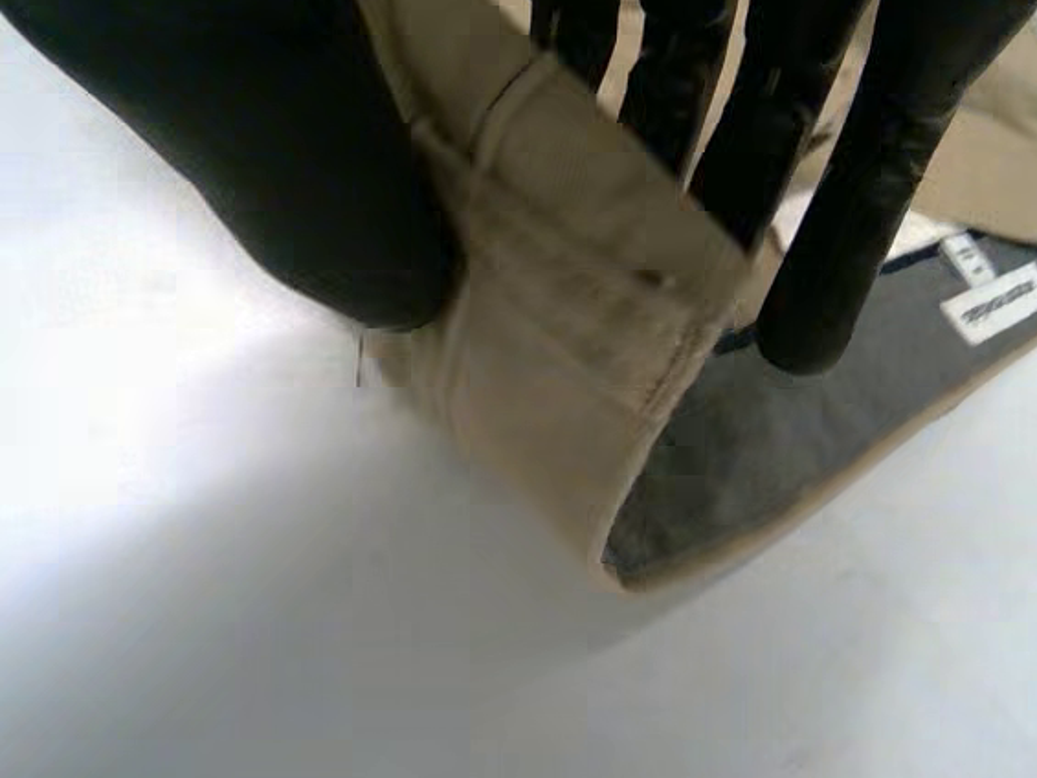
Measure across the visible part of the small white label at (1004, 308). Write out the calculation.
Physical span ~ 1.7 cm
Endpoints: (991, 281), (1013, 325)
Apparent span = sqrt((1013 - 991)**2 + (325 - 281)**2) = 49 px
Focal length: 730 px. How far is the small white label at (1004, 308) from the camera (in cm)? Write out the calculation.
Distance from the camera = focal length * physical span / apparent span = 730 * 1.7 / 49 = 25.3 cm
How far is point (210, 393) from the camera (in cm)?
13.8
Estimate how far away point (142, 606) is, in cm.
11.5
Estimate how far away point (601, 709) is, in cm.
12.9
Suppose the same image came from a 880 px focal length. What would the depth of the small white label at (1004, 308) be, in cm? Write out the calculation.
Distance from the camera = focal length * physical span / apparent span = 880 * 1.7 / 49 = 30.5 cm
